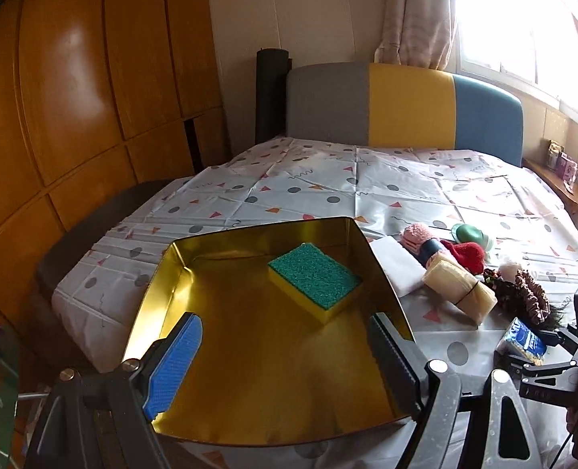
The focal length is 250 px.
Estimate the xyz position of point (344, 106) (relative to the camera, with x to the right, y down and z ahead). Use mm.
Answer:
(238, -545, 929)

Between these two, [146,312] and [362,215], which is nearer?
[146,312]

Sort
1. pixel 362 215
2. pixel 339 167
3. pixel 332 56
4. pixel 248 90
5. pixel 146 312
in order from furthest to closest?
pixel 248 90
pixel 332 56
pixel 339 167
pixel 362 215
pixel 146 312

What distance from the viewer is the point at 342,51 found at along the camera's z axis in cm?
98.6

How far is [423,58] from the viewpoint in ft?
2.57

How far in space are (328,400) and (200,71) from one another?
58.84 inches

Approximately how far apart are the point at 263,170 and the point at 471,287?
587 millimetres

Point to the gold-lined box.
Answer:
(157, 287)

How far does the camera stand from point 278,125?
112.8 cm

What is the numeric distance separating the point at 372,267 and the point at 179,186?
2.009ft

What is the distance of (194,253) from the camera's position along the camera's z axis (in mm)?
367

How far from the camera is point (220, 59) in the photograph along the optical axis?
118.5 cm

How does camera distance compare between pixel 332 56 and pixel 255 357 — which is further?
pixel 332 56

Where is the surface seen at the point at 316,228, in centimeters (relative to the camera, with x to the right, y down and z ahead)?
(3.9, -0.9, 35.6)

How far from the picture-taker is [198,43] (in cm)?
99.8

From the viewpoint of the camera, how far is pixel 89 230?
1.803 feet

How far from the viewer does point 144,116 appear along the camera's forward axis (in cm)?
84.4

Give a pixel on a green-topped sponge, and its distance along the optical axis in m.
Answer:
[315, 281], 0.278 m

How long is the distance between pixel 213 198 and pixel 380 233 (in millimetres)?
386
